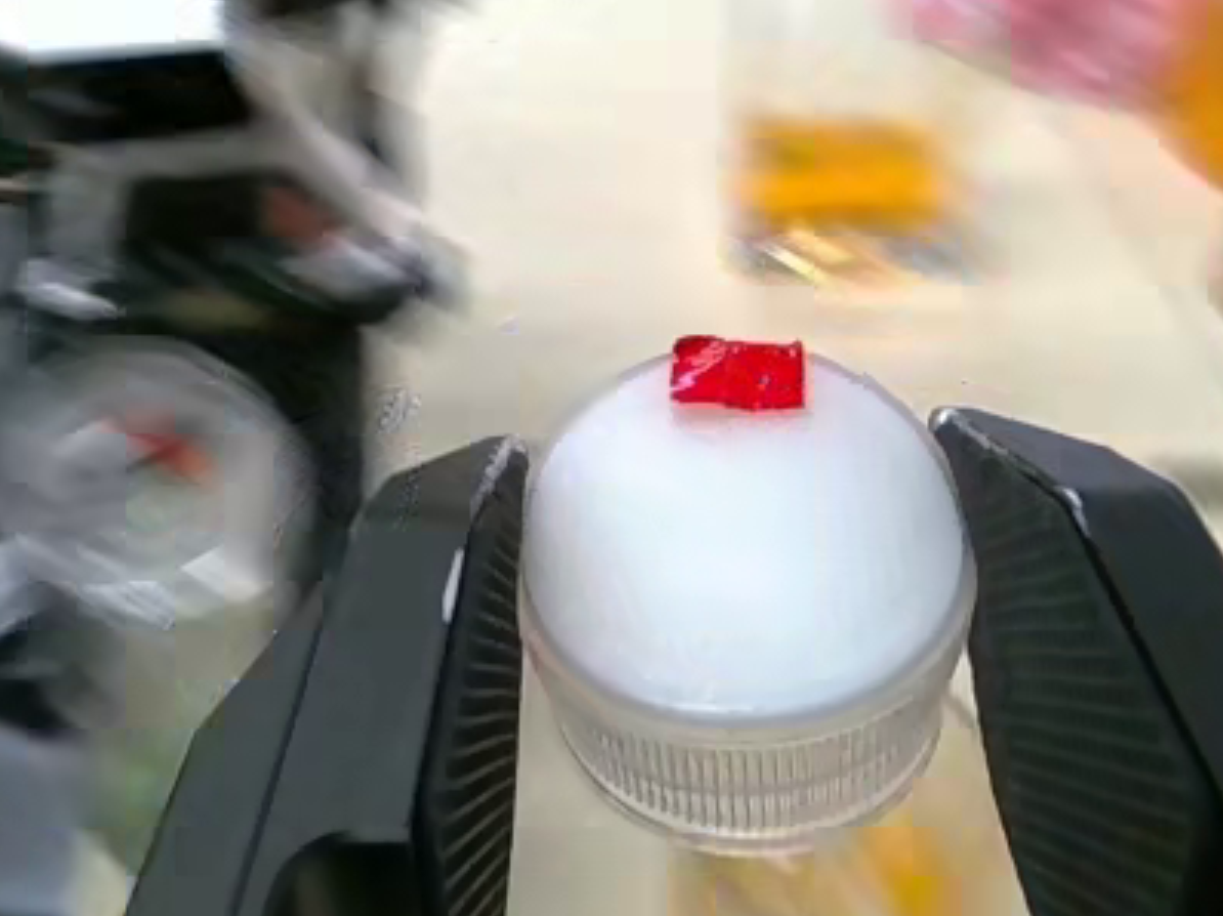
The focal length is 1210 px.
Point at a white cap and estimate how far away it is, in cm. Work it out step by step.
Position in the image: (745, 582)
Opposite edges: (523, 604), (969, 604)
Span in the image = 969 - 523 = 446 px
True span ≈ 3.4 cm
Distance = focal length · true span / span in the image = 1210 · 3.4 / 446 = 9.2 cm
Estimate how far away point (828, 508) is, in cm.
9.1
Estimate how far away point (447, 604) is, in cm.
7.0
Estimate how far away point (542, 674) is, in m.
0.09
